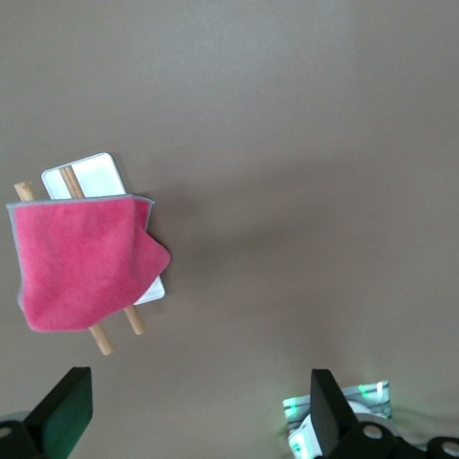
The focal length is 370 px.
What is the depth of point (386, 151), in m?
0.532
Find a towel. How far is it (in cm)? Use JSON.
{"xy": [79, 264], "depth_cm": 44.3}
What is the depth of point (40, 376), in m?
0.654
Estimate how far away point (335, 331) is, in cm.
63.9
